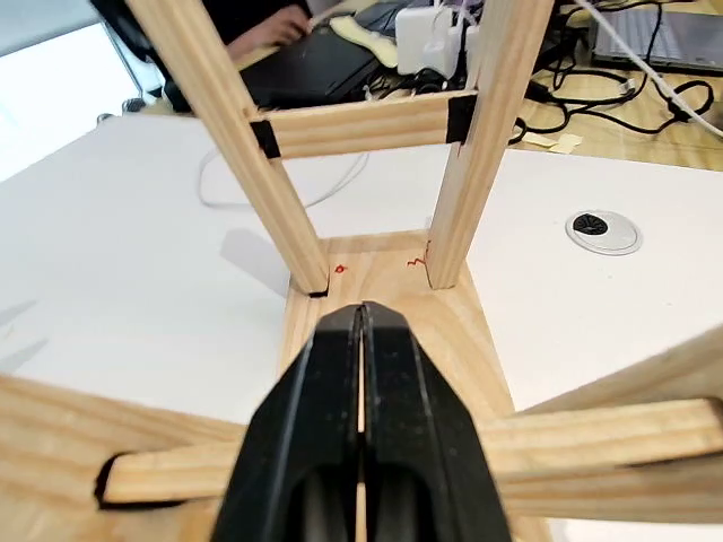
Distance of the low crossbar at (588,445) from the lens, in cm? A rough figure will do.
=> 8
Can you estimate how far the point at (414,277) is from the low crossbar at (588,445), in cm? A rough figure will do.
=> 19
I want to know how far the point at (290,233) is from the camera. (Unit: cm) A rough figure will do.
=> 22
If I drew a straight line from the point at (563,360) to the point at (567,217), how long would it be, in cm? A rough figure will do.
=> 14
